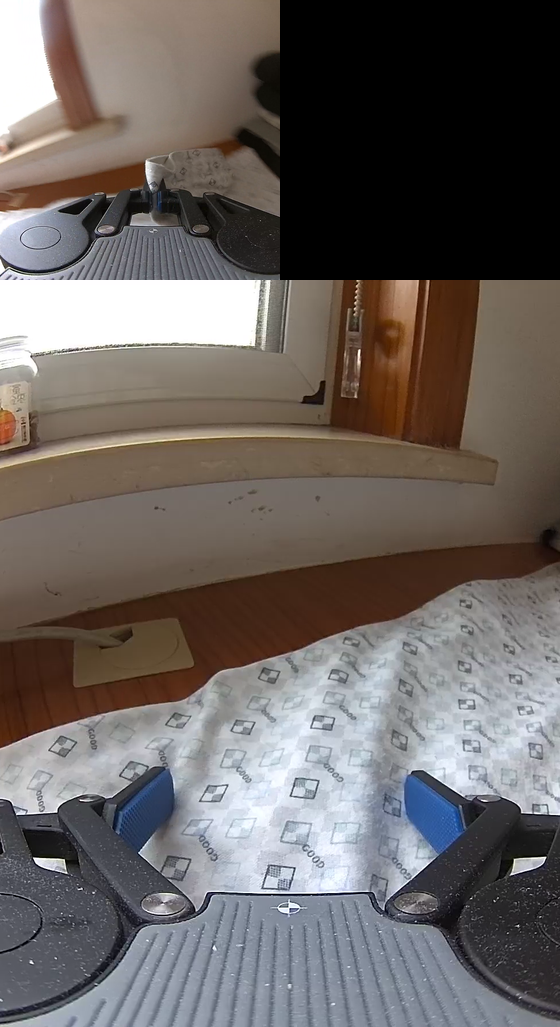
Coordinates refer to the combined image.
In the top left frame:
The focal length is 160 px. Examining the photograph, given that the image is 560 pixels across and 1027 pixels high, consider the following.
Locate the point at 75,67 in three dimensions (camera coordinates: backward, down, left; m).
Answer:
(-0.259, -0.130, 0.119)

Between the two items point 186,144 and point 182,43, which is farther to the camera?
point 186,144

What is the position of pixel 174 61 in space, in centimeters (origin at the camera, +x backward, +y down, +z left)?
(-26.0, -14.1, -5.9)

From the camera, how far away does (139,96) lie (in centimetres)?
28.8

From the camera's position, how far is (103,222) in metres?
0.06

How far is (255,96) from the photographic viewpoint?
27.3cm

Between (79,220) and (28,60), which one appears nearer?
(79,220)

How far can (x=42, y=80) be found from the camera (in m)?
0.40

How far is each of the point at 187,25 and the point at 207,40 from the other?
0.156 feet

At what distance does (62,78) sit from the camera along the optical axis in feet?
0.88

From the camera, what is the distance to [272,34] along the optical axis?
0.21 metres

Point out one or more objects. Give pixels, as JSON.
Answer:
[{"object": "garment", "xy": [204, 172]}]

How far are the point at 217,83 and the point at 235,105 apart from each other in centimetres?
6.2

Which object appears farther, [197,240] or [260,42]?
[260,42]

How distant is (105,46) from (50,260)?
299 millimetres

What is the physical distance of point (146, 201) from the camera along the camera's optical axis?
0.09 m

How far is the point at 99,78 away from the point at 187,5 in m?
0.22

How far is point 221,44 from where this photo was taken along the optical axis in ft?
0.78
